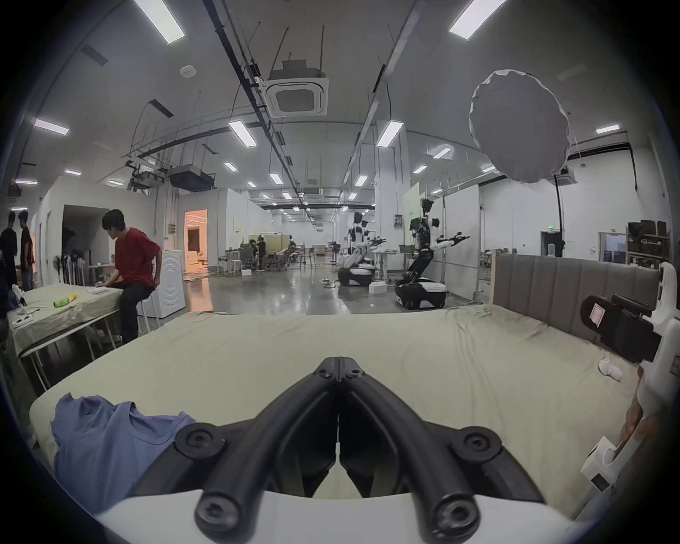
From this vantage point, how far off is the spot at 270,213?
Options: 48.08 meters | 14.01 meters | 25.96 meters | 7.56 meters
7.56 meters
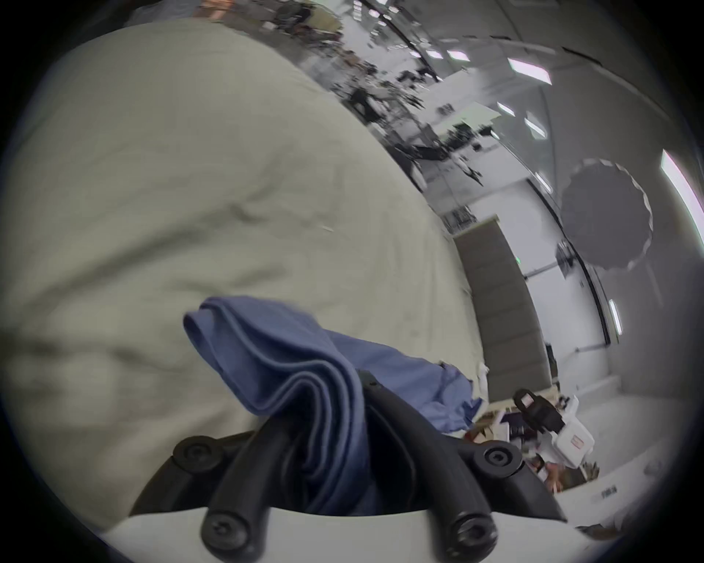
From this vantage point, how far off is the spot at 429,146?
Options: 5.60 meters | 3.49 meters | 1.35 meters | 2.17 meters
2.17 meters
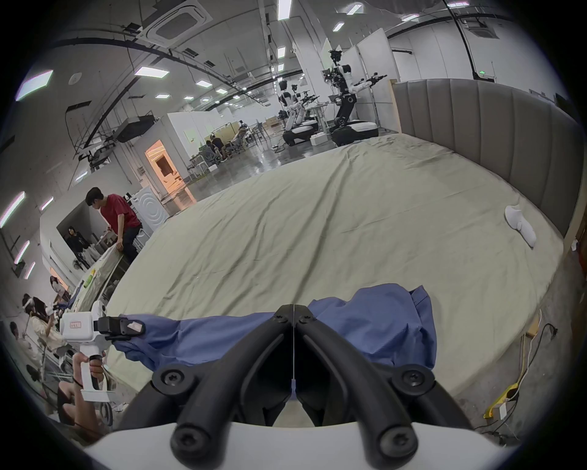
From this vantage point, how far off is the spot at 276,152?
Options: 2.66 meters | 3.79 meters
3.79 meters
